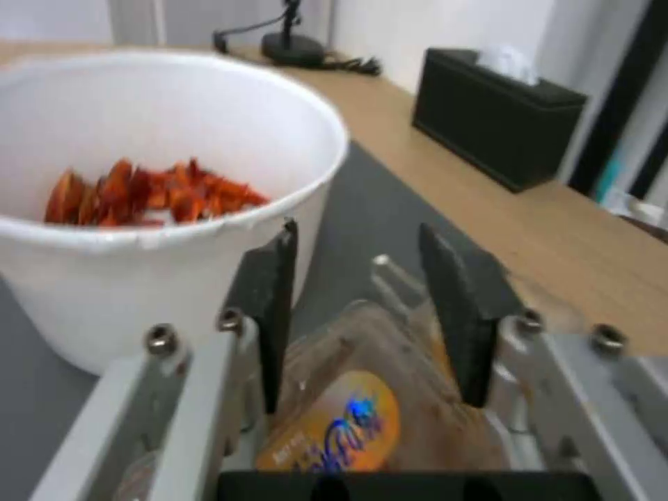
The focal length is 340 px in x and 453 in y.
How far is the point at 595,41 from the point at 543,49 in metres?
0.17

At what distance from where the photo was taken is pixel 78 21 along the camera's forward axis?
2.252ft

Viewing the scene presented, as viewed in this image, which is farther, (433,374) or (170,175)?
(170,175)

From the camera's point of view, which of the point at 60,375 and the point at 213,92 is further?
the point at 213,92

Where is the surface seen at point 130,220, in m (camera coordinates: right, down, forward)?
(-0.167, -0.017, 0.274)

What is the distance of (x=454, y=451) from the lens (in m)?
0.20

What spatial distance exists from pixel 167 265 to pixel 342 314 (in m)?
0.14

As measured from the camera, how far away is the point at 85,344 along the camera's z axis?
0.18 m

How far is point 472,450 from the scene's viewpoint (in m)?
0.20

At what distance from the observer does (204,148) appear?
33.1 cm

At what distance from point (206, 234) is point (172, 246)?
14 millimetres

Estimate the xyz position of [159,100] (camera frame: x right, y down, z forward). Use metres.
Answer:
(-0.161, -0.101, 0.306)

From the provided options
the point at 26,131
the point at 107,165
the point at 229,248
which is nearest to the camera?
the point at 229,248

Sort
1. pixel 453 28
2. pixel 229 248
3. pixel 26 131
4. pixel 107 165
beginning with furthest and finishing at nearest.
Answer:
1. pixel 453 28
2. pixel 107 165
3. pixel 26 131
4. pixel 229 248

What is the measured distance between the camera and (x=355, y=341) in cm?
24.5

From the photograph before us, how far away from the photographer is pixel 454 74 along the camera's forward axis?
1.647 feet

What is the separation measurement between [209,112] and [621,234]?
482 mm

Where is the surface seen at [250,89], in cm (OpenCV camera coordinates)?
(-8.2, -11.3, 32.0)

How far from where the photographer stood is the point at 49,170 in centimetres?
24.1

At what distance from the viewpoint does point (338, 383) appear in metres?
0.21

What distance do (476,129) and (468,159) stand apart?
0.112 ft

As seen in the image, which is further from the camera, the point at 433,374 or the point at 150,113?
the point at 150,113

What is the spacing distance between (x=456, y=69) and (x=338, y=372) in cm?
41.5
